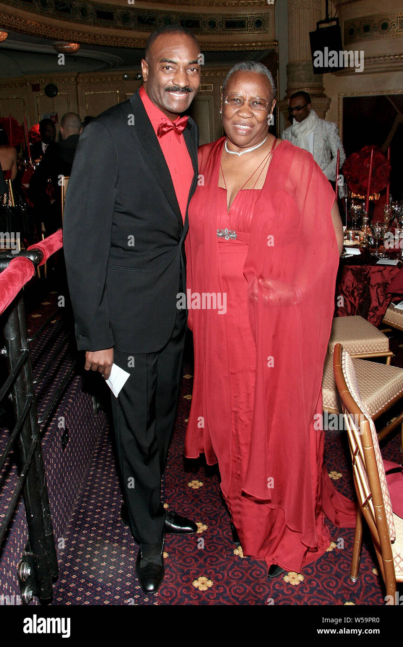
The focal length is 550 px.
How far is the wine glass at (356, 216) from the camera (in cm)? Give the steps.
Endpoints: (357, 199), (354, 230)
Real span ≈ 22.4 cm
Span in the image = √((357 − 354)² + (230 − 199)²) = 31 px
Depth = focal length × real span / span in the image = 550 × 22.4 / 31 = 397.4 cm
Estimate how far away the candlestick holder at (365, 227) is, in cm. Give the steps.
Endpoints: (368, 212), (363, 247)
Real span ≈ 25.0 cm
Span in the image = √((368 − 363)² + (247 − 212)²) = 35 px
Depth = focal length × real span / span in the image = 550 × 25.0 / 35 = 392.9 cm
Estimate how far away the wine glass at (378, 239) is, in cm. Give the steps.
Endpoints: (377, 221), (377, 258)
Real span ≈ 25.1 cm
Span in the image = 258 − 221 = 37 px
Depth = focal length × real span / span in the image = 550 × 25.1 / 37 = 373.1 cm
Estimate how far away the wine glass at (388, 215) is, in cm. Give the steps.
Endpoints: (388, 204), (388, 225)
Real span ≈ 15.2 cm
Span in the image = 225 − 204 = 21 px
Depth = focal length × real span / span in the image = 550 × 15.2 / 21 = 398.1 cm
